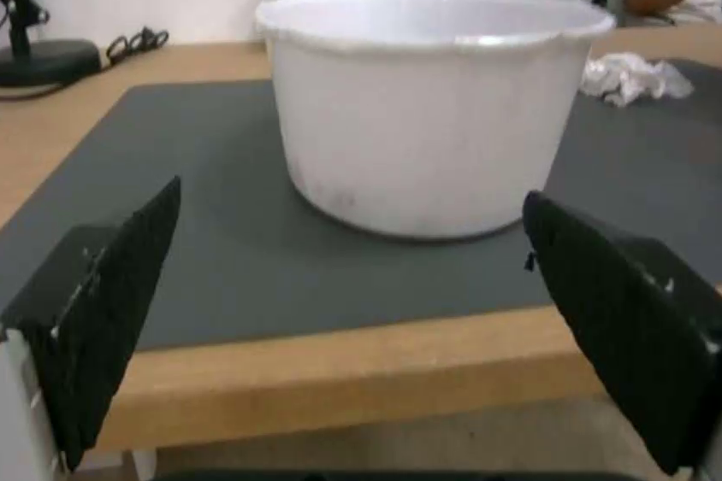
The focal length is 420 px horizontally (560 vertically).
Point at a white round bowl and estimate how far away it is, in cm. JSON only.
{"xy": [425, 98], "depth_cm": 21.0}
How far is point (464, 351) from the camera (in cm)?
18.8
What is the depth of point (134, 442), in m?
0.18
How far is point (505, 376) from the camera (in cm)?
18.7
